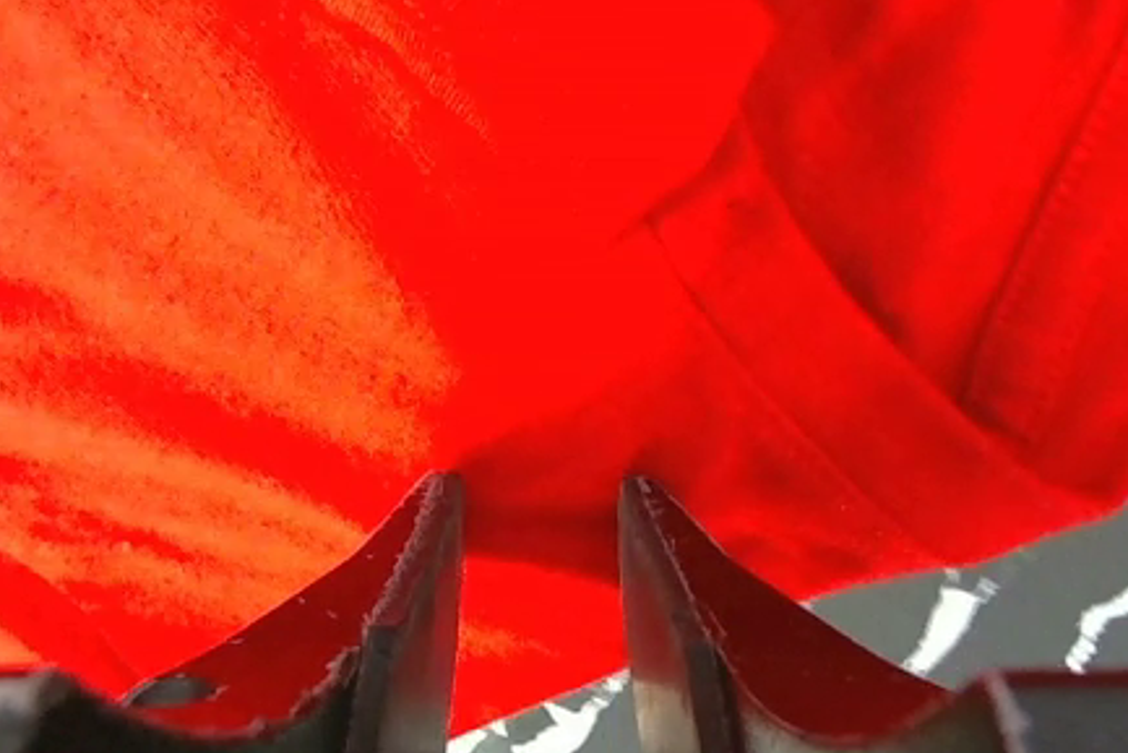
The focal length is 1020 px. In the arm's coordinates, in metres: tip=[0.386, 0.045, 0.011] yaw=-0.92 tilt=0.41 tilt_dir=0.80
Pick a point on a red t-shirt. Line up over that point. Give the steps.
Red t-shirt: at (240, 131)
Spot straight below the gripper: (537, 498)
Error right in the image ≈ -0.036 m
Error up in the image ≈ 0.054 m
Image right, in the arm's axes = (cos(yaw), sin(yaw)) = (cos(-0.92), sin(-0.92)) = (0.606, -0.796)
Image up, in the arm's axes = (-sin(yaw), cos(yaw)) = (0.796, 0.606)
Move = error right × image right + error up × image up = -0.036 × (0.606, -0.796) + 0.054 × (0.796, 0.606) = (0.021, 0.061) m
Target = tip + move = (0.386, 0.045) + (0.021, 0.061) = (0.407, 0.106) m
Length of the move = √(0.021² + 0.061²) = 0.065 m
Lined up before the move (within 0.02 m)? 0.065 ≥ 0.02, so no
